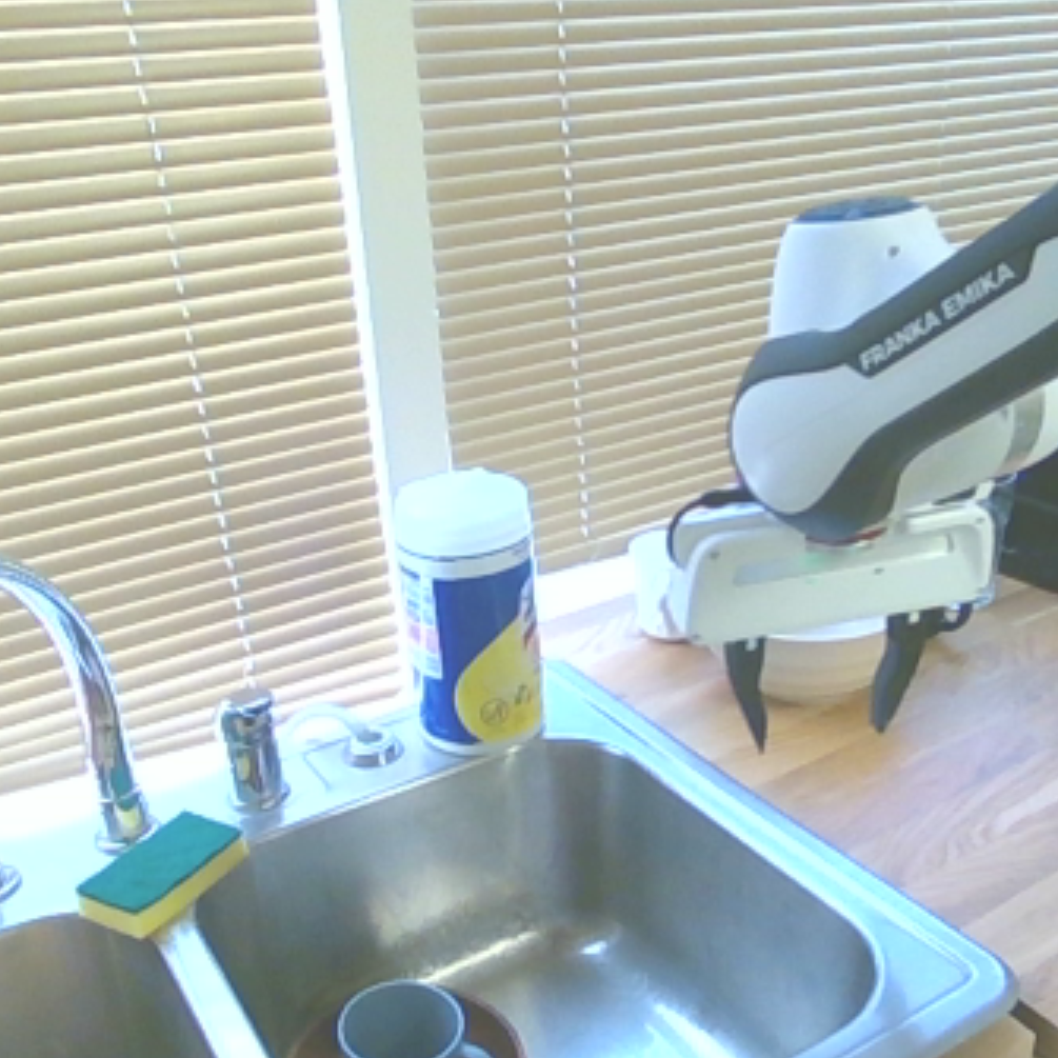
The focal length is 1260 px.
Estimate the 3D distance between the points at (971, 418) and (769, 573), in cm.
25.1
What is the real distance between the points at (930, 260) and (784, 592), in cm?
21.5
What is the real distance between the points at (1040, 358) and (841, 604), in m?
0.313
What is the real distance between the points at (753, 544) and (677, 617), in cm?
6.3
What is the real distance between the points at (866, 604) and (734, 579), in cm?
9.0
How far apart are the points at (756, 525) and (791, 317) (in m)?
0.126
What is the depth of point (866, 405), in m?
0.536
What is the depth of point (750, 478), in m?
0.598
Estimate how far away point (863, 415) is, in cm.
53.9
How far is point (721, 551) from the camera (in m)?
0.729
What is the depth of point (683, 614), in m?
0.746
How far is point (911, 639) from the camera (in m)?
0.800
